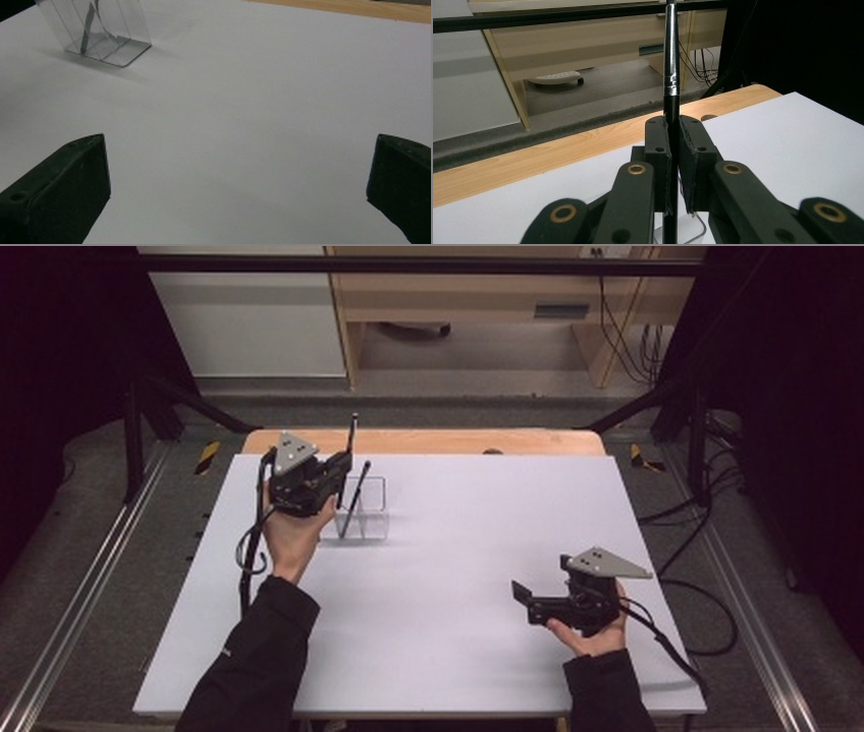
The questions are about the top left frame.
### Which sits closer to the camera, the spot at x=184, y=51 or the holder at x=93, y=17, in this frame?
The holder at x=93, y=17

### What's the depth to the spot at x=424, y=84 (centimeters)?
26.4 cm

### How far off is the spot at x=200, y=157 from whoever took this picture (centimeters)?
23.5 cm

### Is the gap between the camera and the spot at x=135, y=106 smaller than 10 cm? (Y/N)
N

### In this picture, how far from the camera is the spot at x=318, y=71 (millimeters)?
297 mm

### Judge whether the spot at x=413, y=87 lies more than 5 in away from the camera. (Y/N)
Y

